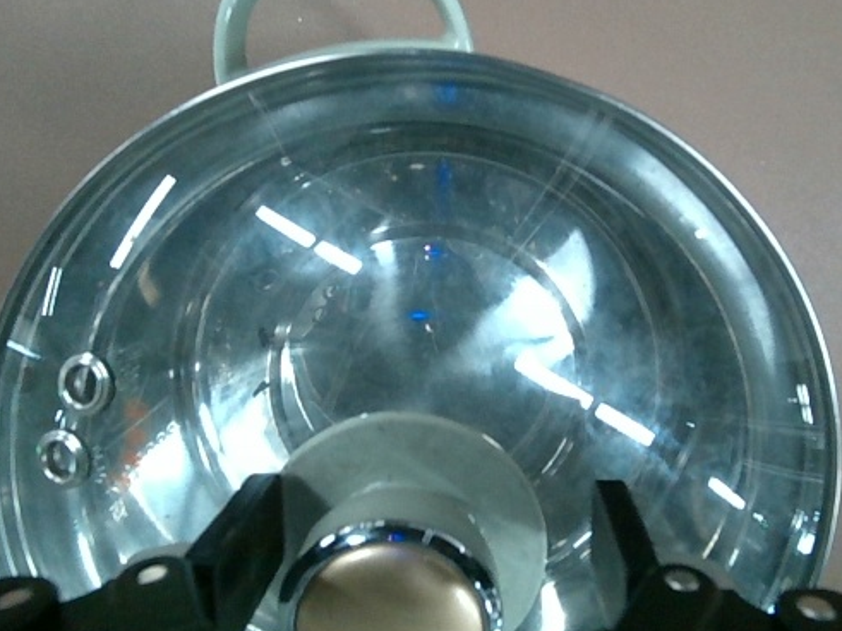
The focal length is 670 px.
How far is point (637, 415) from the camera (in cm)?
27.1
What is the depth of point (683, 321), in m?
0.23
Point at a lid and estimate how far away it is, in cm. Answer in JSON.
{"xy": [460, 237], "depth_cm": 26.9}
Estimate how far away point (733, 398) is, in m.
0.21
